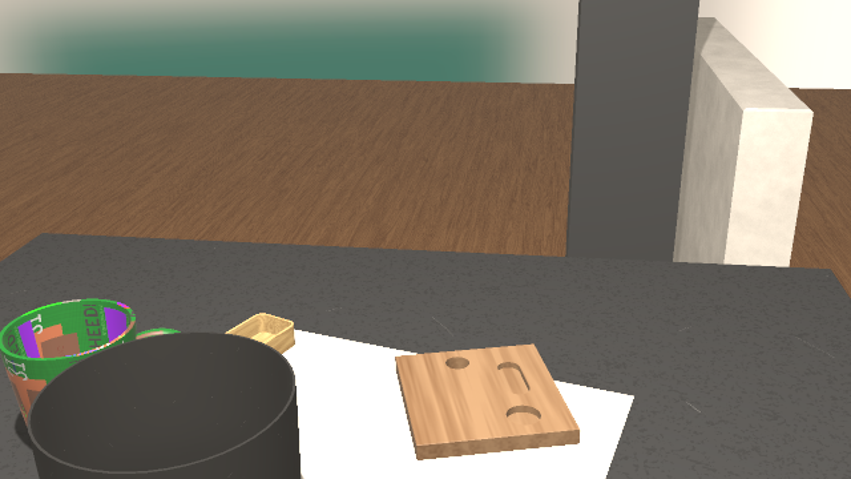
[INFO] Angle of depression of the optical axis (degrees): 22
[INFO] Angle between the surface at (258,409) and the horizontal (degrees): 89
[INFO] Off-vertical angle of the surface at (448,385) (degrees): 90
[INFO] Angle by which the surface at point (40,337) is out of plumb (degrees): 5
